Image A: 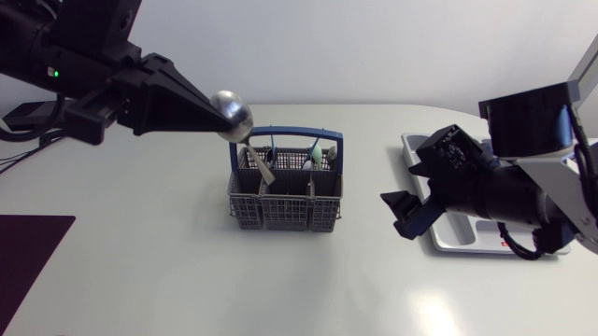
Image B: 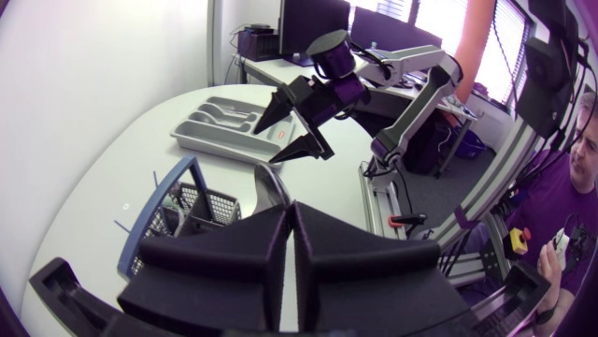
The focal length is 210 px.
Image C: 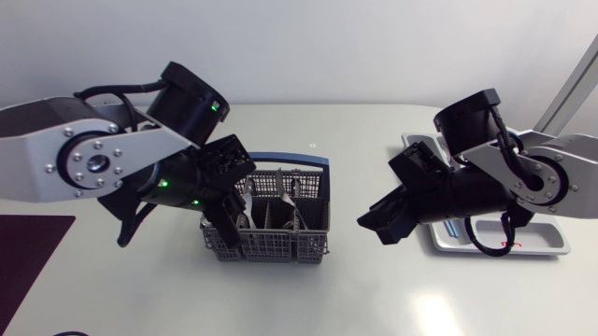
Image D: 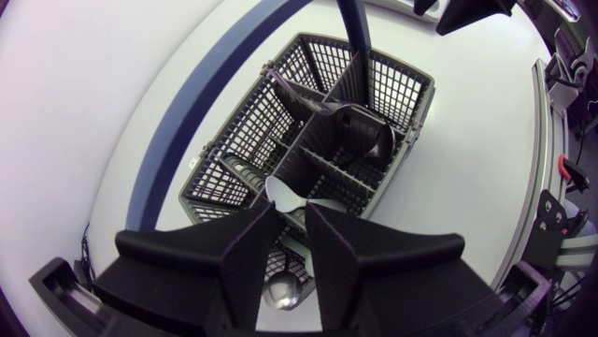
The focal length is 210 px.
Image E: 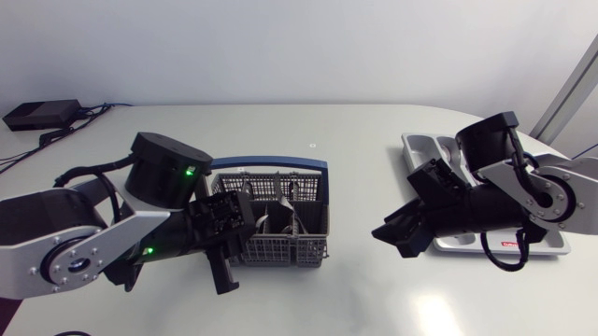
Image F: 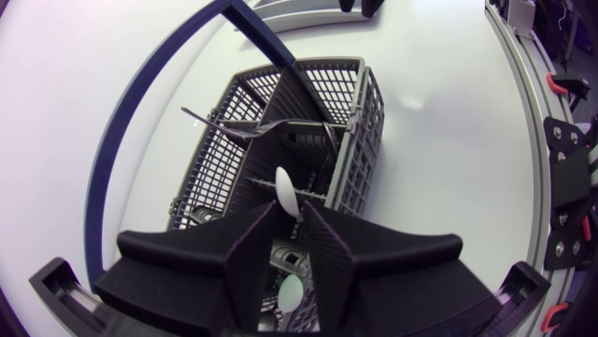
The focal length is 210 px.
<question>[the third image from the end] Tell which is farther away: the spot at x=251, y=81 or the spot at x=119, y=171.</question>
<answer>spot at x=119, y=171</answer>
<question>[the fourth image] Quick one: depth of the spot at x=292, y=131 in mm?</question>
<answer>272</answer>
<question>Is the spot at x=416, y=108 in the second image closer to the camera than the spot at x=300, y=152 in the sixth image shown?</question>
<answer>No</answer>
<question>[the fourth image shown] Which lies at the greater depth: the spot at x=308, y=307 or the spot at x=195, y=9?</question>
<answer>spot at x=195, y=9</answer>
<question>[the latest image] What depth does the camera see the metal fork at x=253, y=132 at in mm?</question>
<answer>170</answer>
